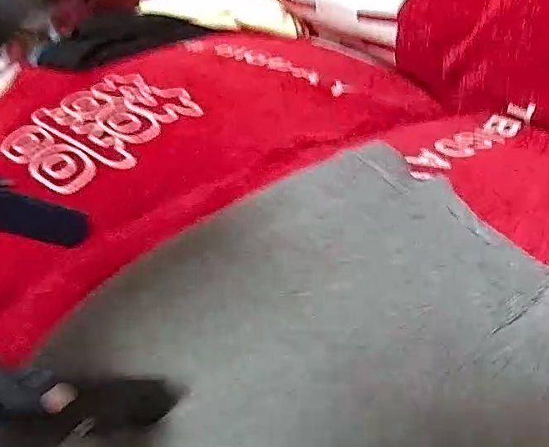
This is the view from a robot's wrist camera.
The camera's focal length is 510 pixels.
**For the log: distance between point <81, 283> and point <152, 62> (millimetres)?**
I get 361 millimetres.

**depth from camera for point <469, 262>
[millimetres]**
210 millimetres, roughly.

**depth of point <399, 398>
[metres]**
It's 0.149 metres away.

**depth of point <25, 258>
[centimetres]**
Point <25, 258> sits about 35.8 centimetres away.

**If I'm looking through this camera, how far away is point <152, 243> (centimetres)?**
That's 32.8 centimetres.

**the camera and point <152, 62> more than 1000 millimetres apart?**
No.

